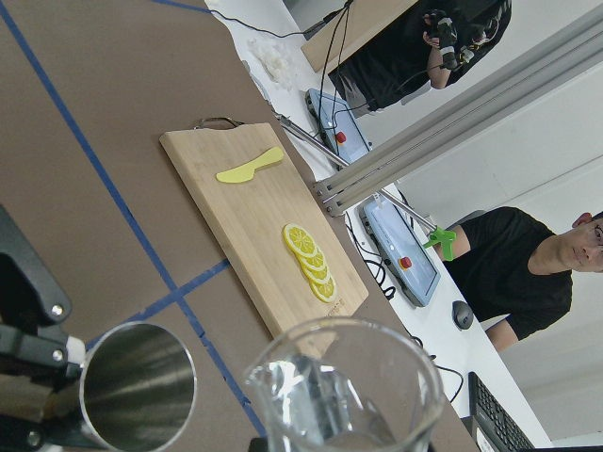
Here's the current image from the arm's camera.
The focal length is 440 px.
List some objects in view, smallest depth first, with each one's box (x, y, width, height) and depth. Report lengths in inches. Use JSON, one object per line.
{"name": "wooden cutting board", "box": [160, 123, 207, 212], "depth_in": 22.1}
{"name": "yellow knife", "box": [216, 147, 68, 37], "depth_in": 23.5}
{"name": "lemon slice", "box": [301, 265, 30, 20], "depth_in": 24.1}
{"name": "lemon slice", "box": [310, 277, 27, 26], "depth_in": 24.2}
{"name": "lemon slice", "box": [283, 223, 35, 35], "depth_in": 24.2}
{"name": "lemon slice", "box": [298, 246, 29, 26], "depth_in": 24.3}
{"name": "black keyboard", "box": [468, 372, 65, 80], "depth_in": 44.2}
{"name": "green clamp", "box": [423, 226, 33, 35], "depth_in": 49.6}
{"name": "black computer mouse", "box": [452, 300, 22, 30], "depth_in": 50.8}

